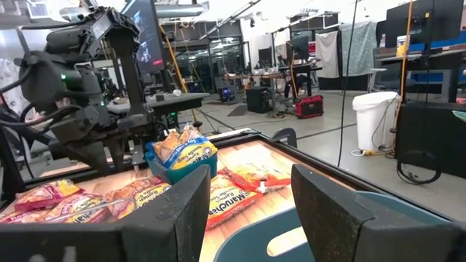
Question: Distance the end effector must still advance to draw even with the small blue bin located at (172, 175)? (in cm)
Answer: 35 centimeters

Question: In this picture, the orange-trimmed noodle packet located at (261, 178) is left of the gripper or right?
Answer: right

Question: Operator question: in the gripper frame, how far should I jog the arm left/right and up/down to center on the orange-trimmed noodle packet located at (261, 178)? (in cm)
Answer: right: 5 centimeters; down: 20 centimeters

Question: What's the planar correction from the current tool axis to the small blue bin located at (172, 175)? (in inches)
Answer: left: 6 inches; down: 8 inches

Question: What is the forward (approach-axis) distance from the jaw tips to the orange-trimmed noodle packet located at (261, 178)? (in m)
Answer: 0.32 meters

